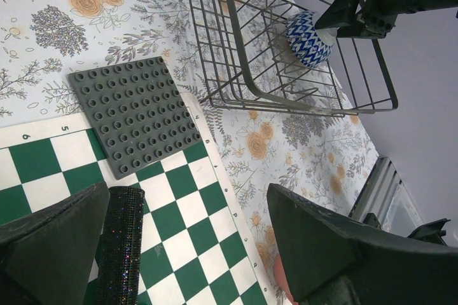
[request] Which direction should the gripper move sideways to give the black glittery stick at (121, 241) a wide berth? Return JSON.
[reply] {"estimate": "right"}
[request] In the camera image, which side of the dark grey studded plate at (135, 110) is the hand on: right or left? Return JSON.
[reply] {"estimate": "right"}
[request] Answer up or down. In the frame, which way is the black glittery stick at (121, 241) from the dark grey studded plate at (135, 110)? Return JSON.
[reply] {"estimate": "down"}
